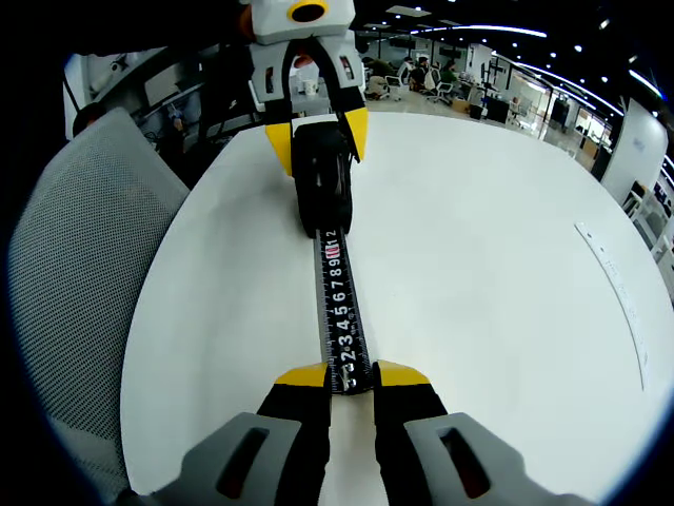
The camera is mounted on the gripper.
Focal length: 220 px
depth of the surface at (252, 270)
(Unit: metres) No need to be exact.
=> The depth of the surface at (252, 270) is 0.17 m.
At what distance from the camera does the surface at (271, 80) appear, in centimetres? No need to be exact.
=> The surface at (271, 80) has a depth from the camera of 13 cm.
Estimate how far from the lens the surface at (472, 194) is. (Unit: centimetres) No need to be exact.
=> The surface at (472, 194) sits 23 cm from the camera.
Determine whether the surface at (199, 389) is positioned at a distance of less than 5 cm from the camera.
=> No.
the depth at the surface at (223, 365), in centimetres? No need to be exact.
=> The surface at (223, 365) appears at a camera distance of 12 cm.
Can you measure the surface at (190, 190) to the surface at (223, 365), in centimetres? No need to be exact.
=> distance from the surface at (190, 190) to the surface at (223, 365) is roughly 29 cm
